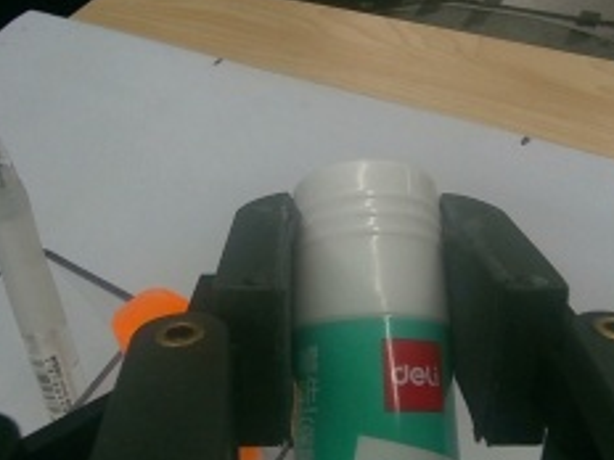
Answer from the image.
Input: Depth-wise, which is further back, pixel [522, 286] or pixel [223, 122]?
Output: Pixel [223, 122].
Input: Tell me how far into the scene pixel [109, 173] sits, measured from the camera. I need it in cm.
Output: 32.7 cm.
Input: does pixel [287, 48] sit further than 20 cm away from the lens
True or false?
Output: True.
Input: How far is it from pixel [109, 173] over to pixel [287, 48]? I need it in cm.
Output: 15.8 cm.
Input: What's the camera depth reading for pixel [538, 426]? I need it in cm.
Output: 7.8 cm.
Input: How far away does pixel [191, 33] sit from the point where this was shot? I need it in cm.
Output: 44.4 cm.
